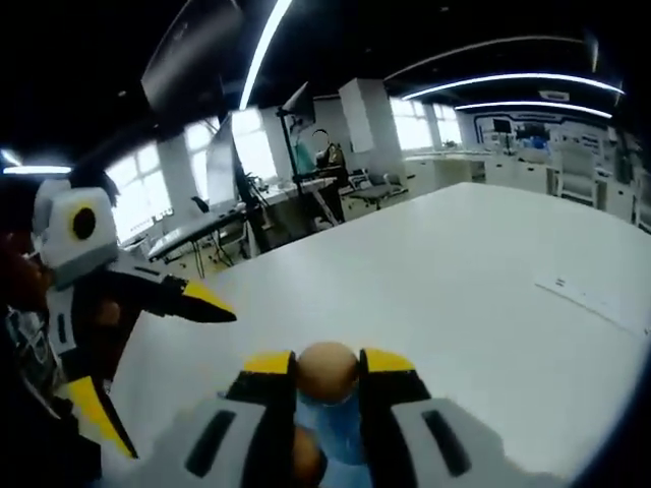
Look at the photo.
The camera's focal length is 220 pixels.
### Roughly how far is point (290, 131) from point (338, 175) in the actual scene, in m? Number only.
0.842

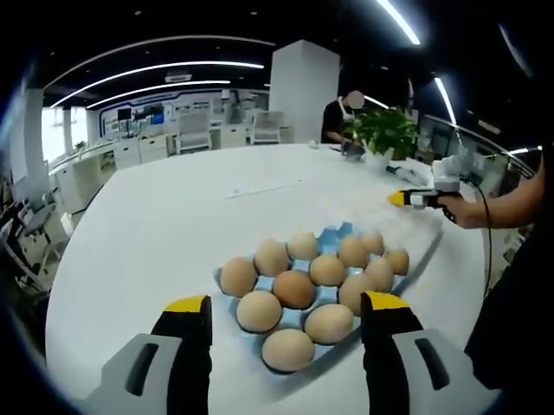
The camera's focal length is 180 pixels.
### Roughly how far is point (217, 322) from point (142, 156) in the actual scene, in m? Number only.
2.522

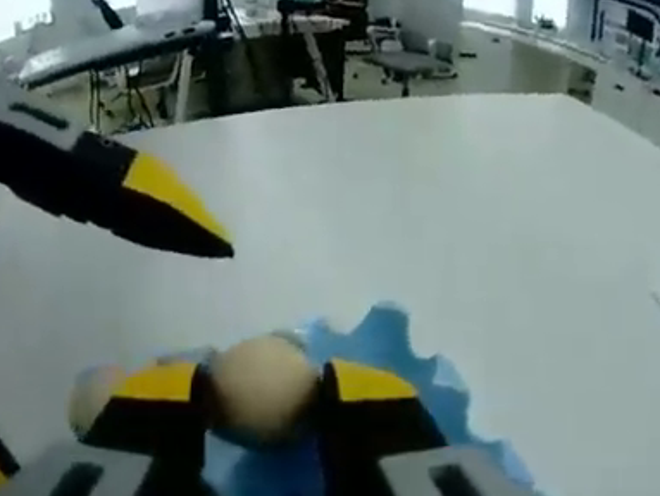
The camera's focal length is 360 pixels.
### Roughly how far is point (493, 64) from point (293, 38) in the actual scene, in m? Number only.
1.819

